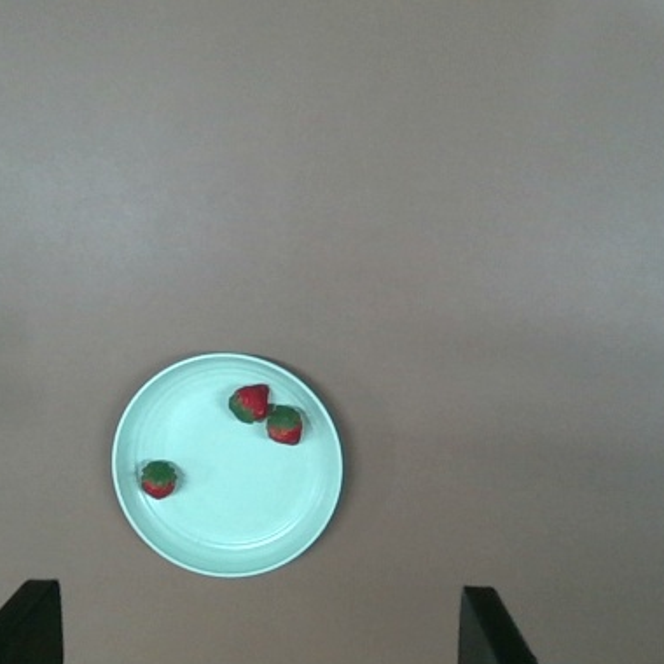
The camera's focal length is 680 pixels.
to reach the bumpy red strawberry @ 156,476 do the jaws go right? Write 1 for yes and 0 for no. 0
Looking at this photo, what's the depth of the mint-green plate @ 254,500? Its depth is about 60.7 centimetres.
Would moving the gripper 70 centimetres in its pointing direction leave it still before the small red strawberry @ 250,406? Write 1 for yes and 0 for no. 0
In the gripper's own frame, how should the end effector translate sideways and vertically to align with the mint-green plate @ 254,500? It's 3.5 centimetres left and 9.4 centimetres down in the gripper's frame.
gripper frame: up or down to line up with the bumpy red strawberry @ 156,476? Move down.
